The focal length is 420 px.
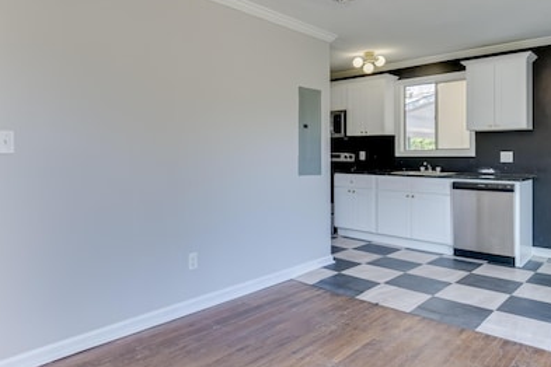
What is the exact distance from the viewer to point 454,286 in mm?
3733

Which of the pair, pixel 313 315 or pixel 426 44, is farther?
pixel 426 44

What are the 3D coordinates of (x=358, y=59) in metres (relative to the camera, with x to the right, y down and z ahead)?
(0.92, -1.39, 4.55)

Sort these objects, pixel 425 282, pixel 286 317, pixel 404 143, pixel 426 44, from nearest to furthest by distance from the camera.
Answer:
pixel 286 317 < pixel 425 282 < pixel 426 44 < pixel 404 143

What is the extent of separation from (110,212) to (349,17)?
265 centimetres

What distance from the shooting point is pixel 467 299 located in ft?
11.3

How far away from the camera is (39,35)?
2228 mm

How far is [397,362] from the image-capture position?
2470mm

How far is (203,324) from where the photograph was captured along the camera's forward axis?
2942mm

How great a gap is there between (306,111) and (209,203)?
1.47 meters

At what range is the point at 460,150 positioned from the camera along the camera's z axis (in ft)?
17.0

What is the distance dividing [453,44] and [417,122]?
1173 mm

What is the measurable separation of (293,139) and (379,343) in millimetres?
1944

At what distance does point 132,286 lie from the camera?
2.77m

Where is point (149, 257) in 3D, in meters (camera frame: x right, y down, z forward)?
(-0.86, 0.49, 2.85)

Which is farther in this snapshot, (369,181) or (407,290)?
(369,181)

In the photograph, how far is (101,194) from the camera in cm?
258

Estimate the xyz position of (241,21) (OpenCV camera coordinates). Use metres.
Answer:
(-0.28, -1.35, 3.35)

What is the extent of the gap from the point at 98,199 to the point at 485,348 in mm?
2535

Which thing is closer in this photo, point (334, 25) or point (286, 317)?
point (286, 317)

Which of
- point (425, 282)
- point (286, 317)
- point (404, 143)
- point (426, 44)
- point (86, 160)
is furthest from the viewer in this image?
point (404, 143)

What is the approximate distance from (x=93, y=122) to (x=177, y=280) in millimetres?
1261

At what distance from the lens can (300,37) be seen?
3941mm
